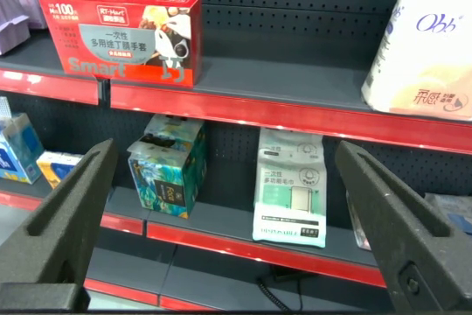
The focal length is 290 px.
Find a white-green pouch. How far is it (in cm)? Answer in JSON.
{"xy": [289, 201], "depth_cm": 68.0}
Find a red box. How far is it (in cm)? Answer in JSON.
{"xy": [124, 40], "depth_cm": 42.3}
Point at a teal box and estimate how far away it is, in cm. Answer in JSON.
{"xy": [2, 136], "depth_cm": 67.7}
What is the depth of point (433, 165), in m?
0.752
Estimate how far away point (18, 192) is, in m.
0.751
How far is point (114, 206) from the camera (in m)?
0.734
